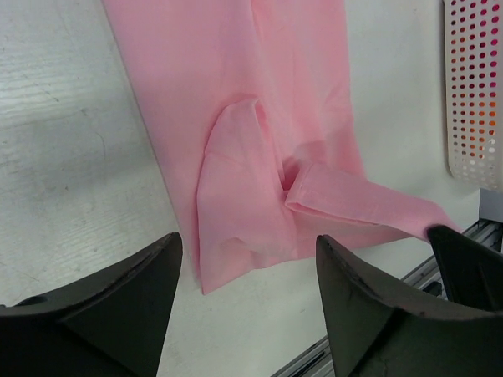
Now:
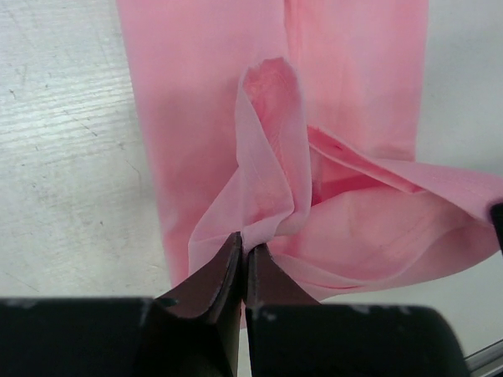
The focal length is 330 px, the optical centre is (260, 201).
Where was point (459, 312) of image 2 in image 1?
[375, 256]
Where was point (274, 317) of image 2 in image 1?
on the gripper
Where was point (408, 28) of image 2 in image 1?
[320, 19]
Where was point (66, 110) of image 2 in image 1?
[25, 75]
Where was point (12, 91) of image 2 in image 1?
out of view
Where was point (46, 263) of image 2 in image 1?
[8, 232]
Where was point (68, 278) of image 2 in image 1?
[33, 247]
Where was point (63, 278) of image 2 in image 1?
[27, 247]
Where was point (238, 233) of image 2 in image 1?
moved
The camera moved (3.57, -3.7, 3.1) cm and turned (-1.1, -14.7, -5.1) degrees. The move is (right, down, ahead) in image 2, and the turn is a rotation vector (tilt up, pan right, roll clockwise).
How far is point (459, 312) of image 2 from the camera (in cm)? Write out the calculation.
Same point in image 1: (375, 256)
Lens distortion: small
Corrected for the turn = (375, 256) rotated by (1.1, 14.7, 5.1) degrees = (475, 272)
Parallax in y = 272 - 312 = -40 px
Pixels from centre = 272 - 201 = 71 px
Depth = (focal length * move down - pixels from centre * move ahead) / parallax = (330 * (-3.7) - 71 * 3.1) / (-40) = (-1221 - 220.1) / (-40) = -1441.1 / (-40) = 36.0 cm
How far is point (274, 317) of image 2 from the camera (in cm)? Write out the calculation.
Same point in image 1: it moves with the camera, so can't triangulate
Depth by eye: about 3.2 cm
